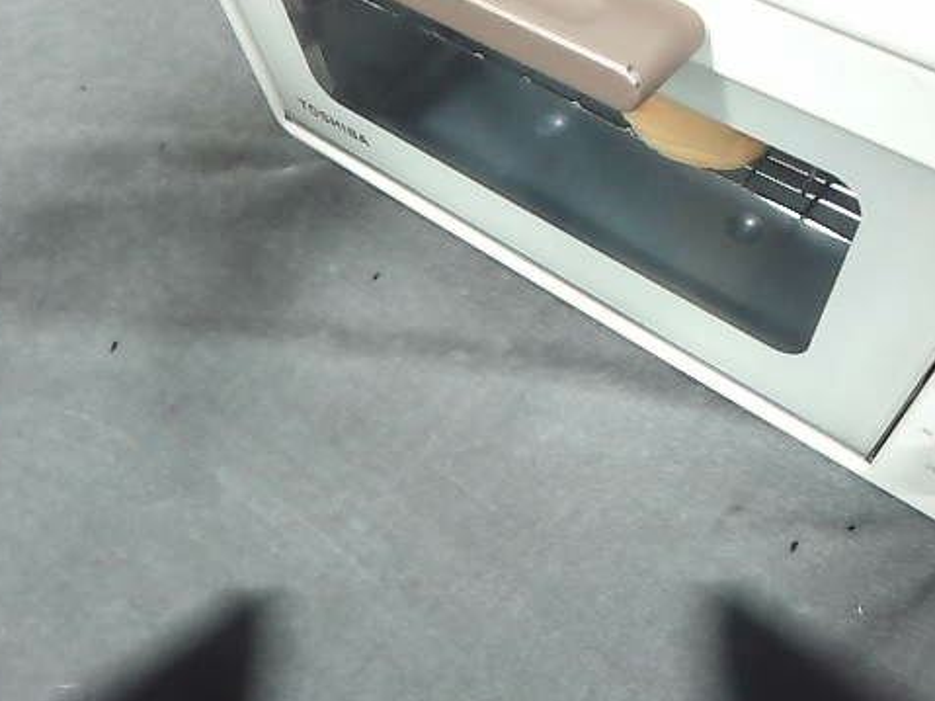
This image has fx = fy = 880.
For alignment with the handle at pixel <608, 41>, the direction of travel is right.
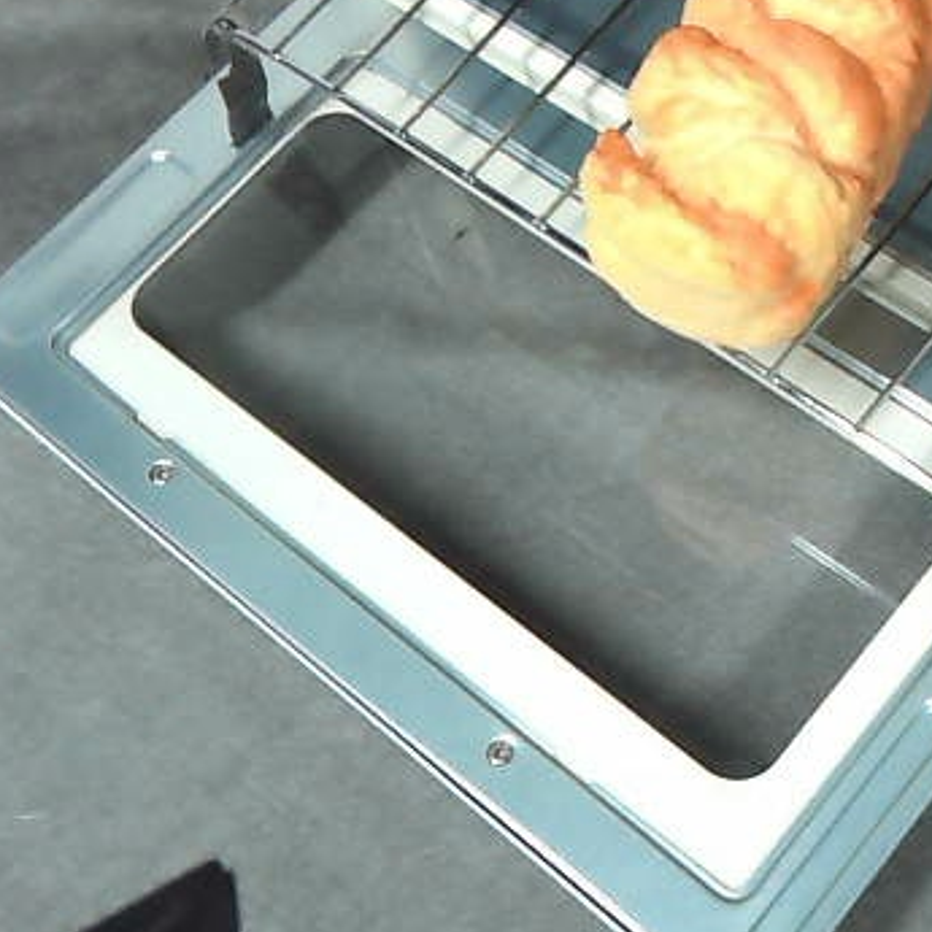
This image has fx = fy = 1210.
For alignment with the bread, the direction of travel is right.
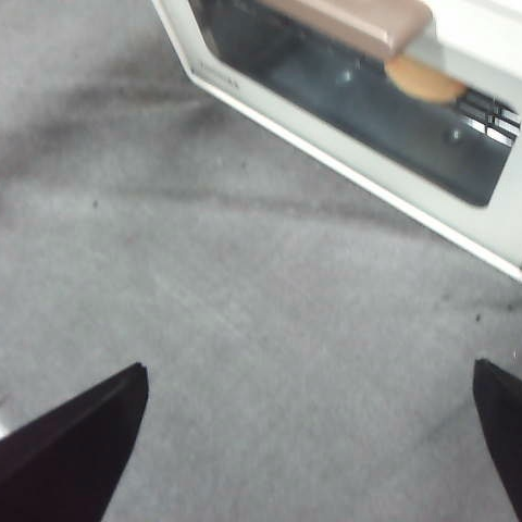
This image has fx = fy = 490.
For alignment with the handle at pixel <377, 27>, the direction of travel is right.
